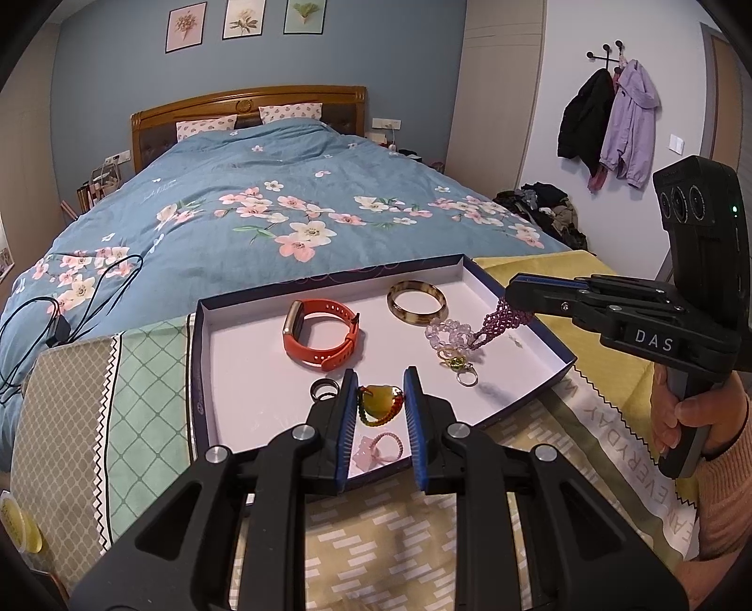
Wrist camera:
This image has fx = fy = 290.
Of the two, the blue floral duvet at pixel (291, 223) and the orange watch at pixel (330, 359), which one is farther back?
The blue floral duvet lies farther out.
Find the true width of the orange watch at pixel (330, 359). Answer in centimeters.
The orange watch at pixel (330, 359): about 6.2 centimeters.
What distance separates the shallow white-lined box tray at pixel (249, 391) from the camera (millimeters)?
Around 201 millimeters.
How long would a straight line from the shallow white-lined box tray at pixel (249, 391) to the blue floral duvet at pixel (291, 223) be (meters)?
Looks like 0.430 meters.
